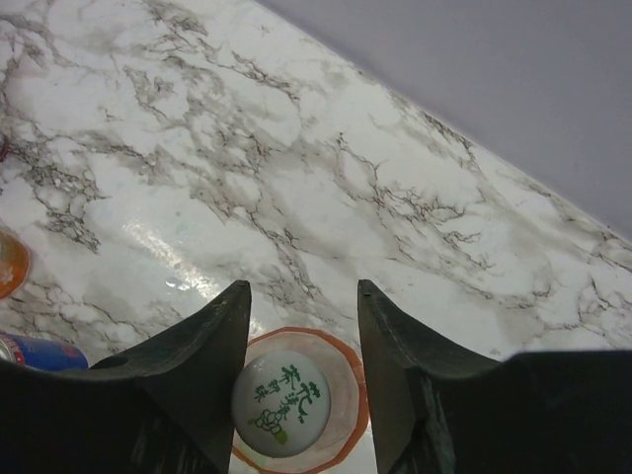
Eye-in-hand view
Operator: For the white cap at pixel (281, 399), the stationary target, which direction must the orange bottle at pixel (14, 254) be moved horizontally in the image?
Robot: right
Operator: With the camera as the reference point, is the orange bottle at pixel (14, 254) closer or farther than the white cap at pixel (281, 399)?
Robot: farther
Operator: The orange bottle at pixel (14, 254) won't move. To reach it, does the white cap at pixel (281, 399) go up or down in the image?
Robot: up
